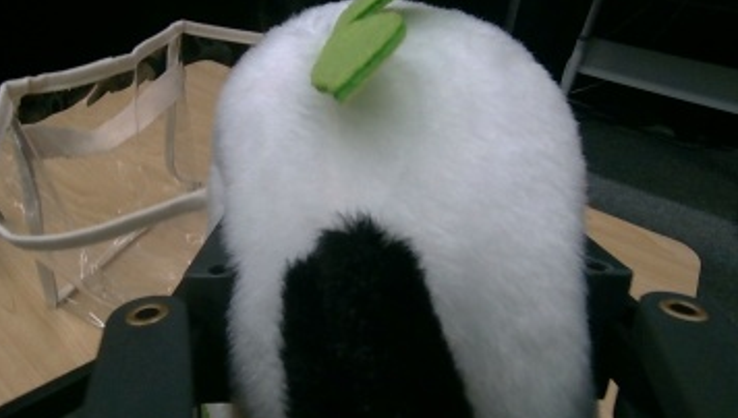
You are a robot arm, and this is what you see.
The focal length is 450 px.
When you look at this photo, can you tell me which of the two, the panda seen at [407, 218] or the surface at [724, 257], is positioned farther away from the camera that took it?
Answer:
The surface at [724, 257]
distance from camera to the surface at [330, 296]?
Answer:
0.060 meters
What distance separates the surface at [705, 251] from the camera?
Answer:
1.452 meters
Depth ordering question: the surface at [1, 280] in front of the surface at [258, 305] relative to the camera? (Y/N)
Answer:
N
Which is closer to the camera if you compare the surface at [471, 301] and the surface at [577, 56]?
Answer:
The surface at [471, 301]
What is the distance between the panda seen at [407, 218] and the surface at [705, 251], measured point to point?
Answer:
1.741 meters
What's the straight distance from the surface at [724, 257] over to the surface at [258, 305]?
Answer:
1.770 meters
